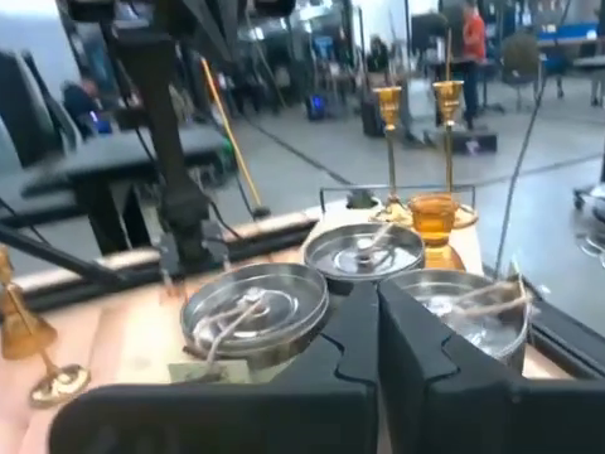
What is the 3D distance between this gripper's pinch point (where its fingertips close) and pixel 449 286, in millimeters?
113

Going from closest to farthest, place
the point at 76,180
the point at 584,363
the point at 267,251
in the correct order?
the point at 584,363 → the point at 267,251 → the point at 76,180

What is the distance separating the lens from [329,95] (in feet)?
18.58

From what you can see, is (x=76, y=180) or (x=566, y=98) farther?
(x=566, y=98)

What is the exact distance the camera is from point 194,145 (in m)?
1.23

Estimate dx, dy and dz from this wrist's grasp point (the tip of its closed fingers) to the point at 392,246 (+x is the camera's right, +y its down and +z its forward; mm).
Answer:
(41, -6, 162)

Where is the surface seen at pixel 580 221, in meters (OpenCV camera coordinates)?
(1.772, -0.036, 2.444)

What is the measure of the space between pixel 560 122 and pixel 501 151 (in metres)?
1.28

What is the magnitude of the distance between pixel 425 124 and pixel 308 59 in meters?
2.21

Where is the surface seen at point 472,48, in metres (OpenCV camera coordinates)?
(1.729, -1.815, 4.012)

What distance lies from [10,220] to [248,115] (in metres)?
5.09

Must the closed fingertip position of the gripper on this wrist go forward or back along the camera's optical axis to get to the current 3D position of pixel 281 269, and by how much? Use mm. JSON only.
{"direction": "forward", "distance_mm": 131}

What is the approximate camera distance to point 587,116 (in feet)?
14.81

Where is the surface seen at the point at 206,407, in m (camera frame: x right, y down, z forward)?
(-0.008, 0.015, 0.035)

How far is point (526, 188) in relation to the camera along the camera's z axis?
3.03m

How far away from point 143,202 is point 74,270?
59.4 cm

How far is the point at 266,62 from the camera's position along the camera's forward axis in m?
5.65

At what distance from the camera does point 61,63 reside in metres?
4.87

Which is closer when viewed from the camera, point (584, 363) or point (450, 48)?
point (584, 363)

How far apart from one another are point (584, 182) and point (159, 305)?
333.3cm

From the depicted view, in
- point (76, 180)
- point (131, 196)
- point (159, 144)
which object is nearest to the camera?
point (159, 144)

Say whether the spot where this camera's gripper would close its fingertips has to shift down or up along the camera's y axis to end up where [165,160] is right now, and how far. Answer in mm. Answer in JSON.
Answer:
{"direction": "up", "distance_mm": 125}

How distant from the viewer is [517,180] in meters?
3.21

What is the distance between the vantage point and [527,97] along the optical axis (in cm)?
500.9

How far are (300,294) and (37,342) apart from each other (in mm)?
549

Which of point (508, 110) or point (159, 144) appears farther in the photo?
point (508, 110)

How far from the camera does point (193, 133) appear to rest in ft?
4.58
